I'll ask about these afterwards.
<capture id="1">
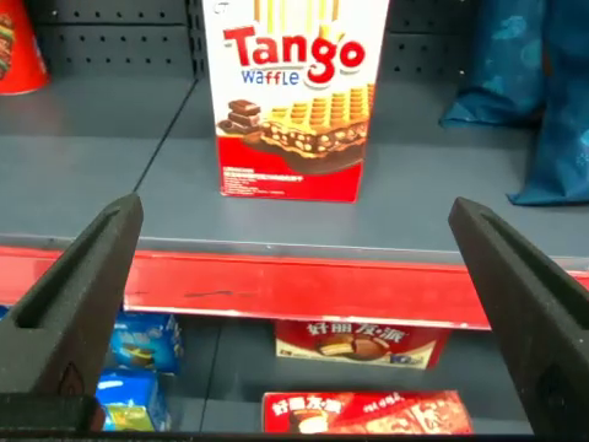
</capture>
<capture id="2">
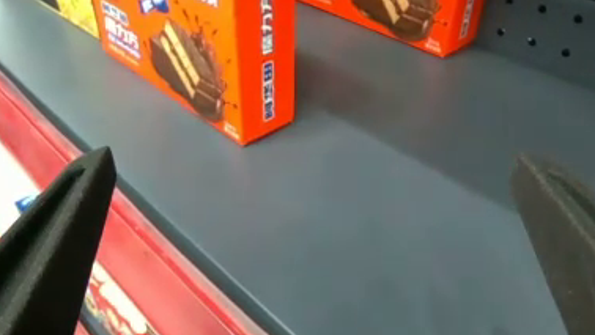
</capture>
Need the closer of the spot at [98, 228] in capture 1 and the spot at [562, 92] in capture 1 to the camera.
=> The spot at [98, 228] in capture 1
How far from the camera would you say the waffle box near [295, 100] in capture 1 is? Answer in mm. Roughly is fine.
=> Approx. 269 mm
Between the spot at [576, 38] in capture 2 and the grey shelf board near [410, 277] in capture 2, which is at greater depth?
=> The spot at [576, 38] in capture 2
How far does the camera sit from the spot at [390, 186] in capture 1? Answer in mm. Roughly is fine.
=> Approx. 318 mm
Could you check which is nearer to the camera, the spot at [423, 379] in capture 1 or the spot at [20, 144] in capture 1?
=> The spot at [20, 144] in capture 1
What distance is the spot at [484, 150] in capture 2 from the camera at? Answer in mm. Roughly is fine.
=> Approx. 332 mm
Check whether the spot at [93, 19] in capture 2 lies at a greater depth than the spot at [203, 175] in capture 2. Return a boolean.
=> True
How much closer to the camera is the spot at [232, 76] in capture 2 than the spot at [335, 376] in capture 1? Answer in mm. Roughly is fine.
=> 316 mm
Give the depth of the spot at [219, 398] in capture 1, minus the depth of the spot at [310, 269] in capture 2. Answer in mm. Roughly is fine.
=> 339 mm
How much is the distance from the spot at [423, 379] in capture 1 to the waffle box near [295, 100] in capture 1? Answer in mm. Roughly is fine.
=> Approx. 524 mm
